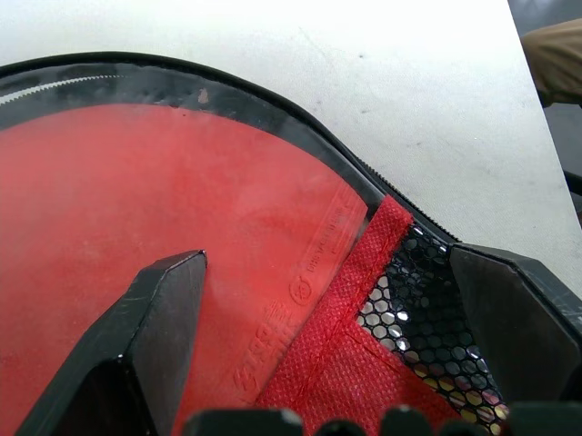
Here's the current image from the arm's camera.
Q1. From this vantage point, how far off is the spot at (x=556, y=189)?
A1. Somewhere near 13.8cm.

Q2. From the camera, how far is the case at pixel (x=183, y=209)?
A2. The depth is 11.7cm.

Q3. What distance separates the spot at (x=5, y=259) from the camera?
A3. I'd say 10.5cm.

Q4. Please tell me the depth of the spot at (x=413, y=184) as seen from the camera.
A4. Its depth is about 14.3cm.

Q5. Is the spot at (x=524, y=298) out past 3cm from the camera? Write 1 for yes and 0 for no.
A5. 1

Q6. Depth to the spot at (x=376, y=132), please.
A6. Approximately 15.5cm.

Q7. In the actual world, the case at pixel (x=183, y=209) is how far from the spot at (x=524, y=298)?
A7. Roughly 9.5cm in a straight line.

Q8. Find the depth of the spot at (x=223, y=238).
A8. Around 11.3cm.

